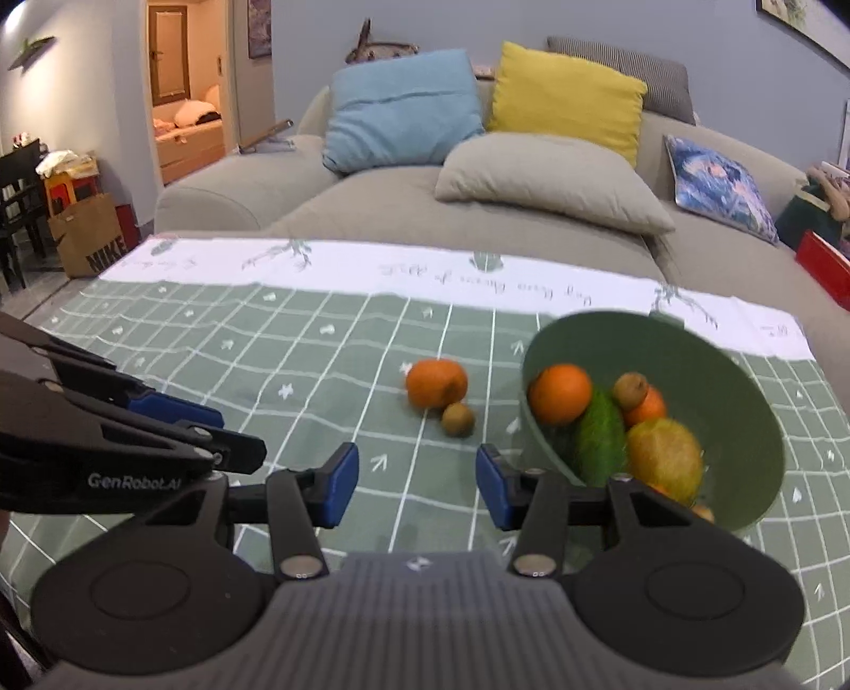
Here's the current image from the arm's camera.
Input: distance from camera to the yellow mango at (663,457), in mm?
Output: 199
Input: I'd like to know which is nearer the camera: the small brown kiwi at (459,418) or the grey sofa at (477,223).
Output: small brown kiwi
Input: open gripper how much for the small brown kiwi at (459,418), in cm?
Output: 2.5
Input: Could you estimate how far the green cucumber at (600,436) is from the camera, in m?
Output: 0.208
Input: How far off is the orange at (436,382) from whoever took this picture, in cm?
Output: 28.4
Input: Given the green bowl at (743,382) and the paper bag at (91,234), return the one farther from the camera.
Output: paper bag
